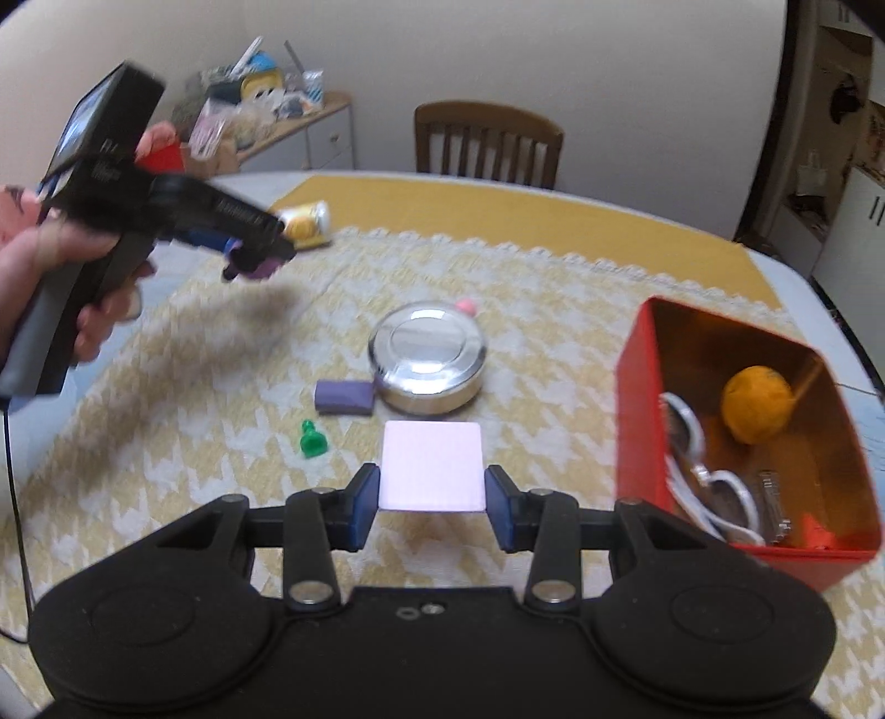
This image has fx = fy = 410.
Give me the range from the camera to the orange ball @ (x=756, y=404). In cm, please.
That's 20.6 cm.
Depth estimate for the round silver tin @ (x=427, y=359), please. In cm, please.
25.1 cm, roughly.
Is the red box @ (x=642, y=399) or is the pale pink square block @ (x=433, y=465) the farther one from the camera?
The red box, I'd say.
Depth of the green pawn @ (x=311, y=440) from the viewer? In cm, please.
23.5 cm, roughly.
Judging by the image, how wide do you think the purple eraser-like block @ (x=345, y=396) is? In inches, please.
Somewhere near 0.9 in.
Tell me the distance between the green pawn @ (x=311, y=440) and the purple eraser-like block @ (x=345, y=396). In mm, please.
Estimated: 38 mm.
